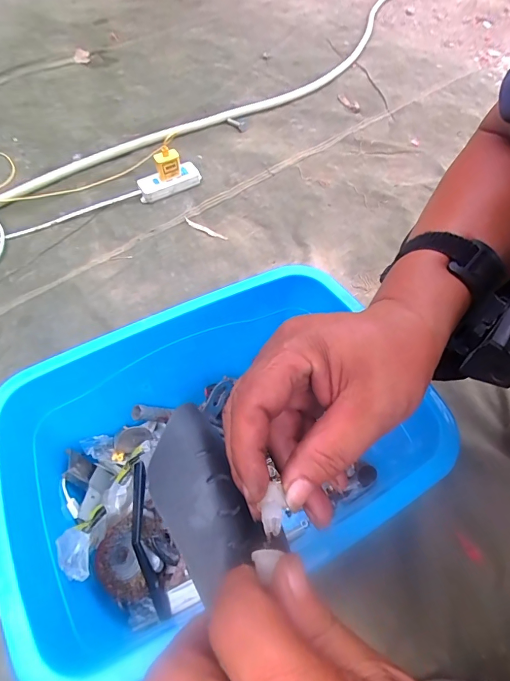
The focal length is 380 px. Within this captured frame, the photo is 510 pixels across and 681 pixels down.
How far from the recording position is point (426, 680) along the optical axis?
402 millimetres

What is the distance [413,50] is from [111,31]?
3.376 feet

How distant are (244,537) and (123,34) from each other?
1.659m

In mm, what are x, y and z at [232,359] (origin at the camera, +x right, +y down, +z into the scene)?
(-32, 27, 531)

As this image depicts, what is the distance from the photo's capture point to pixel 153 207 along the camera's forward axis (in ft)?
2.741

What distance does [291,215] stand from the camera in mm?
806

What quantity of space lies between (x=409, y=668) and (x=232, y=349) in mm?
412

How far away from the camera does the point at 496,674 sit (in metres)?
0.403

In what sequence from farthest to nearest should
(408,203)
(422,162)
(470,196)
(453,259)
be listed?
(422,162) → (408,203) → (470,196) → (453,259)

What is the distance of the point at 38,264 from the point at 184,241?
0.285m

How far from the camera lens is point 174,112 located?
1067 mm

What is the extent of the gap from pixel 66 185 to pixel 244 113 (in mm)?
492

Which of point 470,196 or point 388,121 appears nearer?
point 470,196

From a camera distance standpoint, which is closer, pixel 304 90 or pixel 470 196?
pixel 470 196

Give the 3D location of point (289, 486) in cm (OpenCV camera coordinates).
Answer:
(1.6, 6.9, 17.8)

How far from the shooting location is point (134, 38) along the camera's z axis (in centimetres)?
128.9

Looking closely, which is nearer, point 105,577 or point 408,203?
point 105,577

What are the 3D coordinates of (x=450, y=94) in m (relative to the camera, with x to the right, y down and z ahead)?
(0.570, -0.714, 1.096)

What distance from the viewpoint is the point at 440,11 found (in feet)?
4.678

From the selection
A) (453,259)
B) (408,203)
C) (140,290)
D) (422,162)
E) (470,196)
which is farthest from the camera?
(422,162)

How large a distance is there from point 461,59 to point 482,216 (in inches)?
54.18

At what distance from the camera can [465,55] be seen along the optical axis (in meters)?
1.234

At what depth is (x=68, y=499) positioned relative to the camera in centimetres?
41.4
